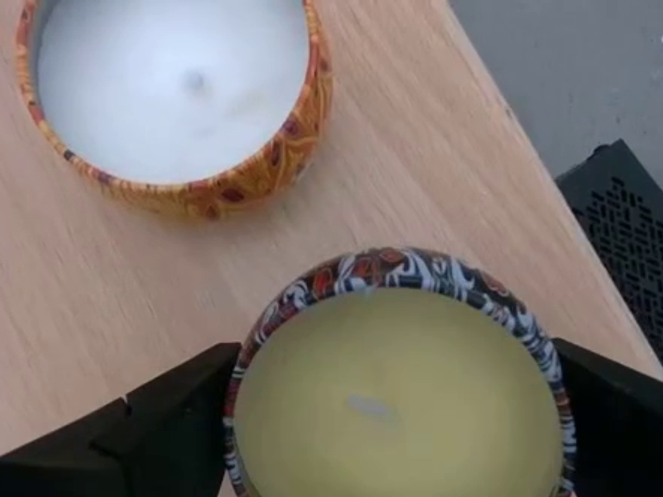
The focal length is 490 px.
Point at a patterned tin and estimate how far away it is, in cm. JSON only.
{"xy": [400, 407], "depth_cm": 8.5}
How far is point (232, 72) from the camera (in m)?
0.096
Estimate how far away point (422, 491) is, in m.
0.089
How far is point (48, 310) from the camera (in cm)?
12.5
